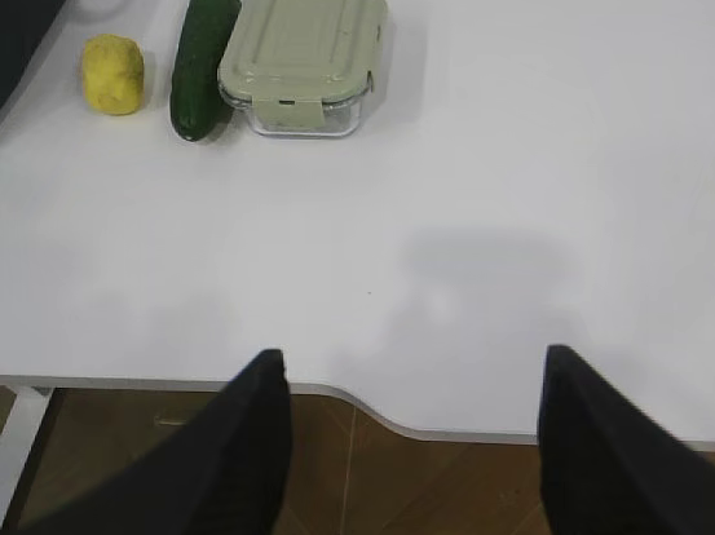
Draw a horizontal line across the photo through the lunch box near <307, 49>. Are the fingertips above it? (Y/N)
N.

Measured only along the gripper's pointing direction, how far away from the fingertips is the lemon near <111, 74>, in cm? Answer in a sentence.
Measured along the approach axis, the fingertips are short of the lemon near <111, 74> by 37.6 centimeters.

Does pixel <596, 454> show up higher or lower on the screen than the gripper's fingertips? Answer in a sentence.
Pixel <596, 454> is lower in the camera image.

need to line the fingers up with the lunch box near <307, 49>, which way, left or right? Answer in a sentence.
Relative to the gripper, the lunch box near <307, 49> is on the left.

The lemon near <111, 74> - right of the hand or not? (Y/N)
N.

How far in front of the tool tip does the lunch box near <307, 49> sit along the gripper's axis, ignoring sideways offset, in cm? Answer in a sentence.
The gripper's remaining advance to be level with the lunch box near <307, 49> is 35.4 centimeters.

